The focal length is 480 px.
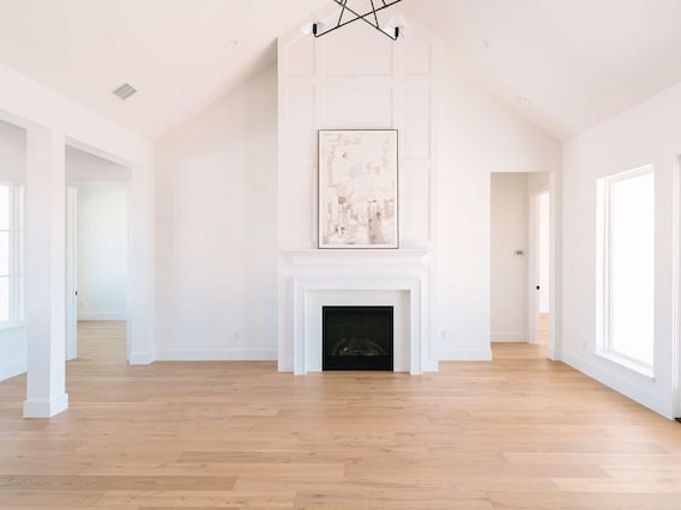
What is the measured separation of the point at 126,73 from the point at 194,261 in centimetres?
247

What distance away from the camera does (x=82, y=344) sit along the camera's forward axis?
717 centimetres

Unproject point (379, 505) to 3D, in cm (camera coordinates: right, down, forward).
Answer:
(21, 135, 259)

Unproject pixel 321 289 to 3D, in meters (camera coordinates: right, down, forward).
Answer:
(-0.21, 0.38, 5.44)

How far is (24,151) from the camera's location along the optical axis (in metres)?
5.49

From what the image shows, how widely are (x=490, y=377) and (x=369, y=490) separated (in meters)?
2.86

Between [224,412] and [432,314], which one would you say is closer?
[224,412]

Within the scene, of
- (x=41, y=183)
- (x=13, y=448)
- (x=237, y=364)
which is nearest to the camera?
(x=13, y=448)

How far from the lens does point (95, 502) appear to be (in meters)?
2.63

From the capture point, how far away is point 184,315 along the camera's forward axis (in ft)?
20.0

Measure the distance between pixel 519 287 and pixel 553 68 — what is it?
136 inches

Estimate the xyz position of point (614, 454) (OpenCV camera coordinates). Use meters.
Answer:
(1.84, 1.34, 3.25)

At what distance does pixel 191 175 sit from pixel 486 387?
426cm

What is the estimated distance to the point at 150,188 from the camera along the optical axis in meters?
5.95

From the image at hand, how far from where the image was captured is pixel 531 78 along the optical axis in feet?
16.5

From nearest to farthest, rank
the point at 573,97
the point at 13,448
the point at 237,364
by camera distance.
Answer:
the point at 13,448, the point at 573,97, the point at 237,364

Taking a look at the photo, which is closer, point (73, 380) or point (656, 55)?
point (656, 55)

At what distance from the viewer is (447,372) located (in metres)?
5.44

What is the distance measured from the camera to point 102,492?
8.94 feet

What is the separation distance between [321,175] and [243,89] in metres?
1.66

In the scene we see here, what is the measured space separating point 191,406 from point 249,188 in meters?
2.83

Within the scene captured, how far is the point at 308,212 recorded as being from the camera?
18.2 ft

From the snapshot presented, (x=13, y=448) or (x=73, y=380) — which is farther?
(x=73, y=380)
